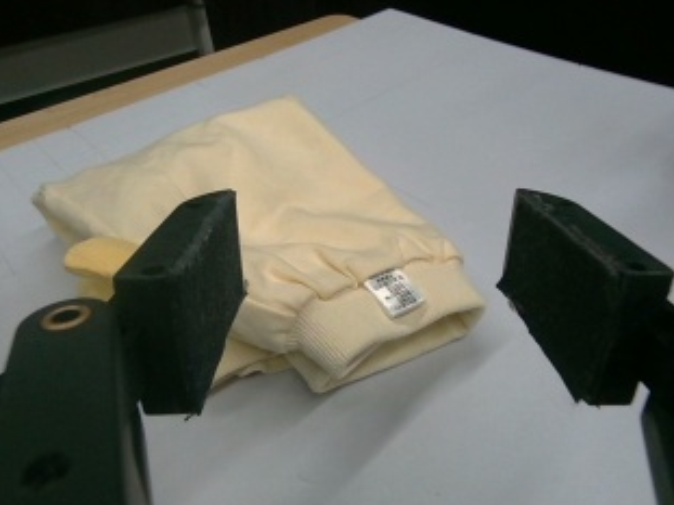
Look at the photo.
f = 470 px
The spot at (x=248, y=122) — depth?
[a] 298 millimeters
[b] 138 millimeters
[a] 298 millimeters
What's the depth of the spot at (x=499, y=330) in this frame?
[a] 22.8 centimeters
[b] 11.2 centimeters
[a] 22.8 centimeters
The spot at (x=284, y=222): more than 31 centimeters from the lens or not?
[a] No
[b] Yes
[a] No
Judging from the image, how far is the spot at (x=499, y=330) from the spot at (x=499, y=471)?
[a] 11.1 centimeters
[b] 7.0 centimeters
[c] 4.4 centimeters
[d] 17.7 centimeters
[b] 7.0 centimeters
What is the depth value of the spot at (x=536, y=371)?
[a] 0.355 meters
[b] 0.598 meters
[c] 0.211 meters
[c] 0.211 meters
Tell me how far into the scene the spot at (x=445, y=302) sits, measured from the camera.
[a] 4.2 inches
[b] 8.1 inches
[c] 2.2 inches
[b] 8.1 inches
